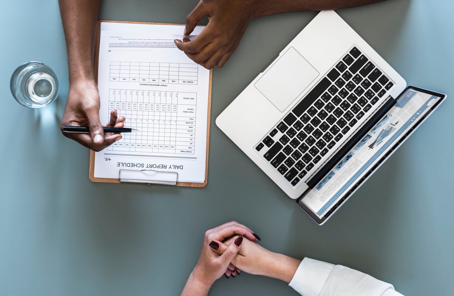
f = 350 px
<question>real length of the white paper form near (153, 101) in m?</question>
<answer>0.323</answer>
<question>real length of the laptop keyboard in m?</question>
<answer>0.274</answer>
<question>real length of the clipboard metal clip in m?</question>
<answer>0.118</answer>
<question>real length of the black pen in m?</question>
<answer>0.130</answer>
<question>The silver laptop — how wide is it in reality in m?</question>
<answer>0.315</answer>
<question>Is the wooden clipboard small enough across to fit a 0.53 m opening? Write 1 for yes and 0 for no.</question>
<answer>1</answer>
